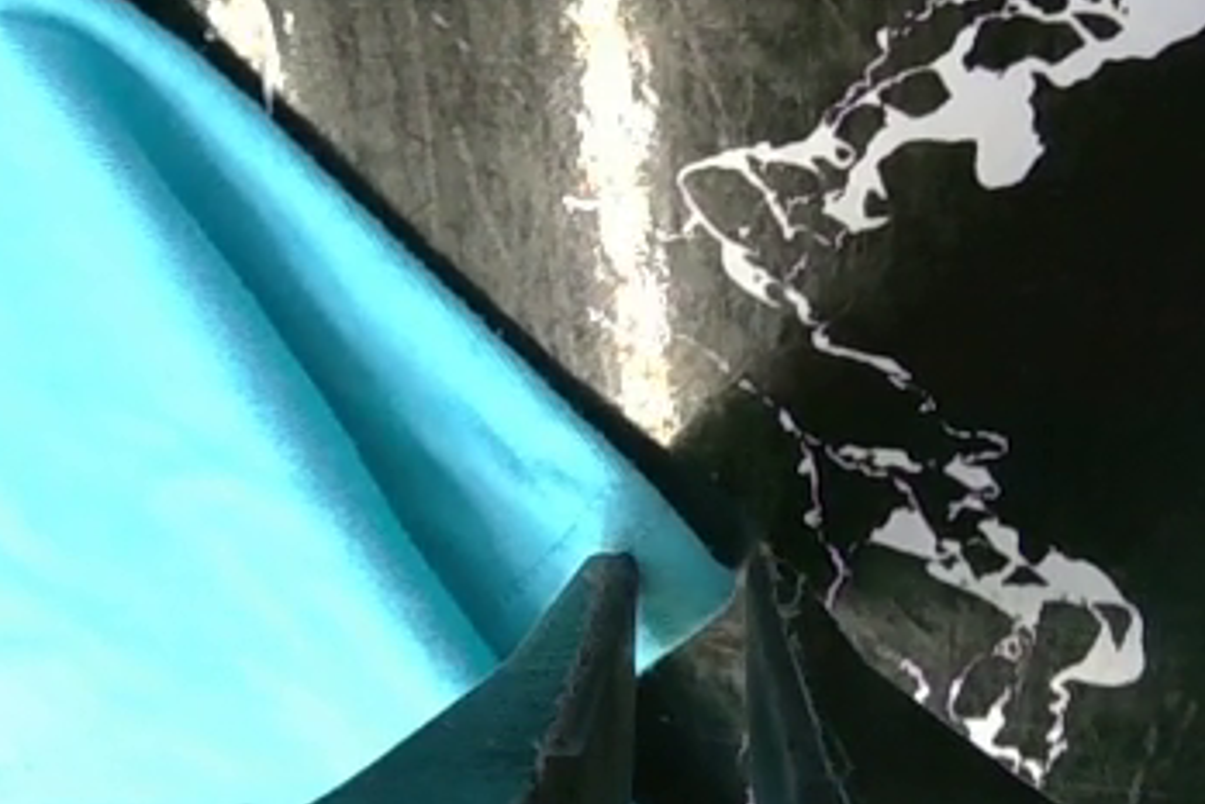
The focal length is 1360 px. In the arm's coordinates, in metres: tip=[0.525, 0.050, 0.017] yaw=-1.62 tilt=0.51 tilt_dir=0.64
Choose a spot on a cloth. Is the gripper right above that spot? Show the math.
Cloth: at (46, 460)
Going straight down, the gripper lands at: (695, 564)
Gap right in the picture ≈ -0.094 m
Gap up in the picture ≈ -0.005 m (measured in the arm's xy plane; from this camera angle, the point appears above the landing spot)
Picture right, in the arm's axes = (cos(yaw), sin(yaw)) = (cos(-1.62), sin(-1.62)) = (-0.049, -0.999)
Picture up, in the arm's axes = (-sin(yaw), cos(yaw)) = (0.999, -0.049)
Move = gap right · picture right + gap up · picture up = -0.094 · (-0.049, -0.999) + (-0.005) · (0.999, -0.049) = (0.000, 0.094) m
Goal = tip + move = (0.525, 0.050) + (0.000, 0.094) = (0.525, 0.144) m
Length of the move = √(0.000² + 0.094²) = 0.094 m
Lined up (within 0.02 m)? 0.094 ≥ 0.02, so no
